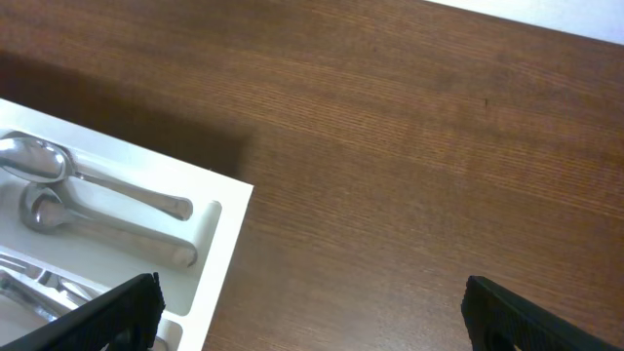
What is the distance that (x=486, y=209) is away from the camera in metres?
0.276

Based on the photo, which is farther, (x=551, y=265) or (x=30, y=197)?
(x=30, y=197)

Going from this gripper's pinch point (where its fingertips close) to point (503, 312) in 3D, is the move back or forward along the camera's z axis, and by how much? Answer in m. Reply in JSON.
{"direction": "back", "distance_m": 0.020}

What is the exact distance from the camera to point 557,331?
0.201 ft

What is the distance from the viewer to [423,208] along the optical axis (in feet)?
0.920

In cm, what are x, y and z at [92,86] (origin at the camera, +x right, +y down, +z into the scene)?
(-21.7, -8.8, 31.3)

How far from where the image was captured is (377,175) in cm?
28.5

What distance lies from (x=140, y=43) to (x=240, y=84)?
0.364 feet

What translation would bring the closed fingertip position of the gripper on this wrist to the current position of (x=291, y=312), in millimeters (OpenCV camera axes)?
(-16, 90, 190)

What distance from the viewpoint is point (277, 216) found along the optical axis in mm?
291

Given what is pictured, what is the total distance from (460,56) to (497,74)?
3.7 centimetres

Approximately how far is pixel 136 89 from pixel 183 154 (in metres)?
0.083

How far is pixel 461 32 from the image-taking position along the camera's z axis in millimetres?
287

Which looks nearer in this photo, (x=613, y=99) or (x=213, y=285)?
(x=213, y=285)

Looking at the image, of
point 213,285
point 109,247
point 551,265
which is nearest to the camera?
point 213,285

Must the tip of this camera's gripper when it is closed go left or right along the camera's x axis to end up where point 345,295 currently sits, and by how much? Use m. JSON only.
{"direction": "right", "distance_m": 0.033}

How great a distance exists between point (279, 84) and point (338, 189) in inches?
4.46

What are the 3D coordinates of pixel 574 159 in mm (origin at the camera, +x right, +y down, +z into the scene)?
(231, -13, 272)

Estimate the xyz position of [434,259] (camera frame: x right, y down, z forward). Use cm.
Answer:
(11.0, 7.5, 27.7)

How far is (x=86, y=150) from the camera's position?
258mm

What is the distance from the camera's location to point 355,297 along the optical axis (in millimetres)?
281

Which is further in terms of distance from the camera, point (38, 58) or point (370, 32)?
point (38, 58)

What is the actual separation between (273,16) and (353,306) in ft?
0.919

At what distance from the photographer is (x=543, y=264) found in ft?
0.883

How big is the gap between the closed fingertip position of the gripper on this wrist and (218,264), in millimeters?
169

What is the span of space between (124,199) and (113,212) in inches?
0.65

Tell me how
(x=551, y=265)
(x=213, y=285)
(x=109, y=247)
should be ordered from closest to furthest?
1. (x=213, y=285)
2. (x=551, y=265)
3. (x=109, y=247)
